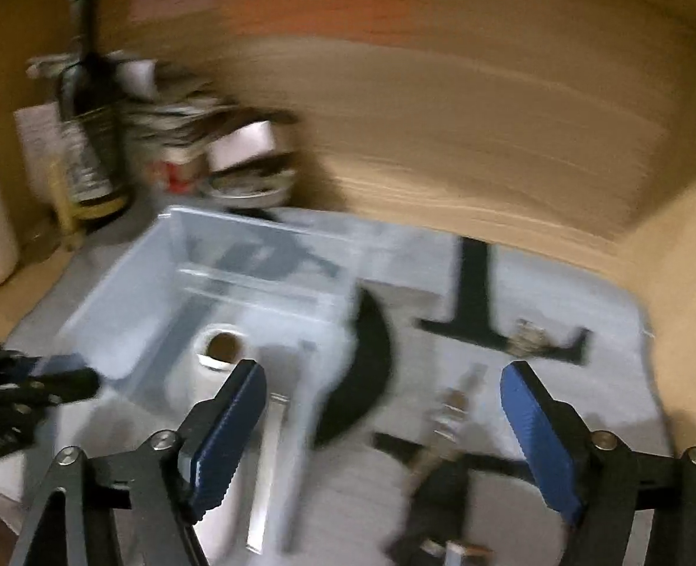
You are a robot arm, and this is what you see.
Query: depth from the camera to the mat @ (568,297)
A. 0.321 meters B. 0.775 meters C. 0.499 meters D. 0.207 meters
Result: A.
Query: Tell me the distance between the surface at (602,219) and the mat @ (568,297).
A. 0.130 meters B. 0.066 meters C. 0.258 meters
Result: A.
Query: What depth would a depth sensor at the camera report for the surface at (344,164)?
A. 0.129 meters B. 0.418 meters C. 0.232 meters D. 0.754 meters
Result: B.
